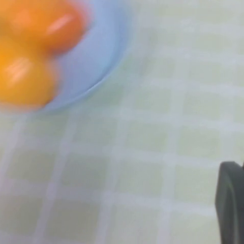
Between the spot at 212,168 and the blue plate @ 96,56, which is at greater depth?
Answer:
My answer is the blue plate @ 96,56.
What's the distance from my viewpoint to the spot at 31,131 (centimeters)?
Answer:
Close to 32.1 cm.
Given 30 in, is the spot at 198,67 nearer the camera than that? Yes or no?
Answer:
Yes
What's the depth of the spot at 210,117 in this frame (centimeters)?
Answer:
Maybe 33.4 cm.
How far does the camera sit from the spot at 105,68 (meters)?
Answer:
Estimated at 0.359 m.
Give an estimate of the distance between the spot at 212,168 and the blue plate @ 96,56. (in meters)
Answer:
I get 0.184 m.
